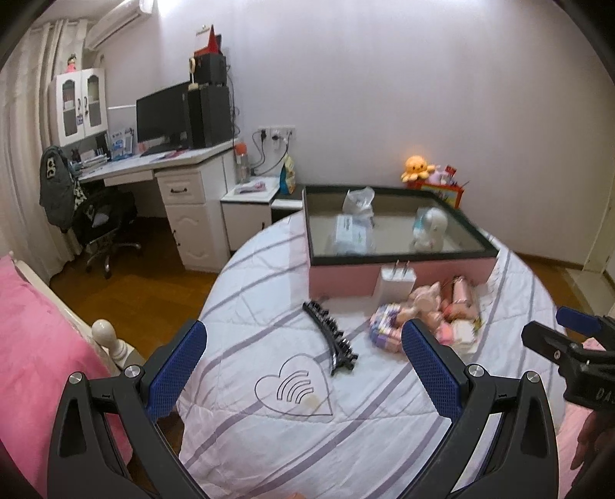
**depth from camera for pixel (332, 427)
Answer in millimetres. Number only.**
149

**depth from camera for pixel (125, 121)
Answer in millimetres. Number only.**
1409

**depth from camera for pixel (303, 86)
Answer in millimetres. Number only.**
1163

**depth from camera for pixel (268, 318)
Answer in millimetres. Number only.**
246

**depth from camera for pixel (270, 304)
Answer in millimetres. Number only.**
263

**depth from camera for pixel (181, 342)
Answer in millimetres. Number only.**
83

